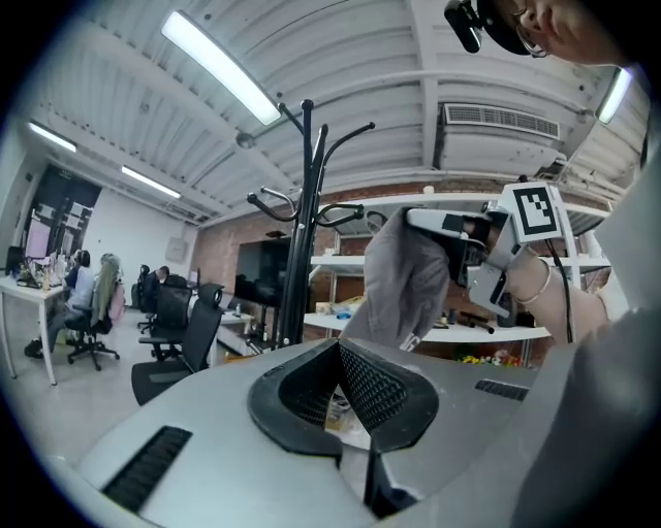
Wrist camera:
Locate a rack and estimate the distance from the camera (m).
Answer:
(x=300, y=226), 0.34 m
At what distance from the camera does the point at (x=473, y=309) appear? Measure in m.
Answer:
Approximately 1.11 m.
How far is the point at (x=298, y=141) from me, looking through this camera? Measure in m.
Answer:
About 1.58 m from the camera.
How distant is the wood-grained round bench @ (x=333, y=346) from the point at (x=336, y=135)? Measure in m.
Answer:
I don't see any wood-grained round bench in this image.
